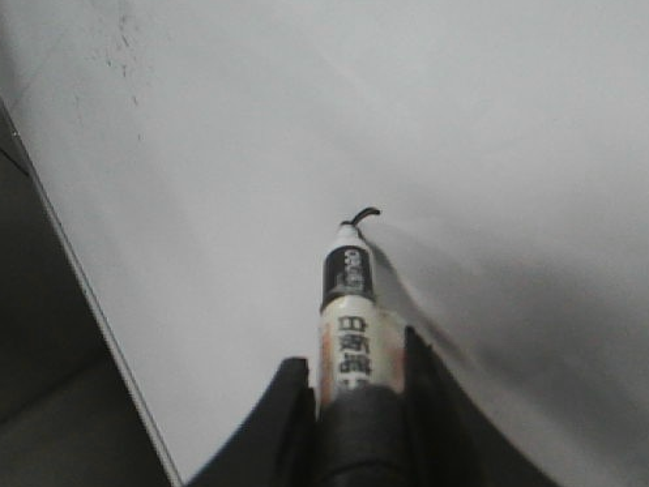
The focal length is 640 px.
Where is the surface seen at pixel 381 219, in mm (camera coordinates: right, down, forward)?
(18, -7, 198)

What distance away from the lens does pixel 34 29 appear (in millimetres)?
470

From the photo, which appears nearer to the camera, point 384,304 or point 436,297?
point 436,297

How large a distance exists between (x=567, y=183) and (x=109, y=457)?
1193mm

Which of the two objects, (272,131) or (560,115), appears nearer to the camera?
(560,115)

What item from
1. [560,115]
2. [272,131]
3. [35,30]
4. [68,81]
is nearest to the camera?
[560,115]

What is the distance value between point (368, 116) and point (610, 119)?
0.077m

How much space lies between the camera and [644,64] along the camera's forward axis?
0.122m

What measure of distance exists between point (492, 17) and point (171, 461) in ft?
1.265

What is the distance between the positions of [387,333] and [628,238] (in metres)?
0.056

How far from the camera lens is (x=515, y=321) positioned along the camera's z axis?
164mm

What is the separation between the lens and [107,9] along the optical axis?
34.0cm

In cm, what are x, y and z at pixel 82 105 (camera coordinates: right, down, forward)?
(-15.4, -8.9, 41.9)

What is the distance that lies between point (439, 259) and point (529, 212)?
3.5cm

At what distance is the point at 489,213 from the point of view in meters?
0.162

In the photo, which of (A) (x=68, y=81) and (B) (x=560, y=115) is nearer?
(B) (x=560, y=115)

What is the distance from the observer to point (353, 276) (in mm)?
148

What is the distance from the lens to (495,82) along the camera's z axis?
0.151 m

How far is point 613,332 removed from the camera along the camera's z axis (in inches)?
5.56

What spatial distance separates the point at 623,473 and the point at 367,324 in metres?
0.075

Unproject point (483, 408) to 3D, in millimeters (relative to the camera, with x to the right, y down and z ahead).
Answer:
(45, 46, 182)

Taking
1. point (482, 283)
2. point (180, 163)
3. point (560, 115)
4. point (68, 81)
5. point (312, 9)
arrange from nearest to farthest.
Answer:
point (560, 115) → point (482, 283) → point (312, 9) → point (180, 163) → point (68, 81)

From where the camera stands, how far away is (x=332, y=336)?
12.0 centimetres
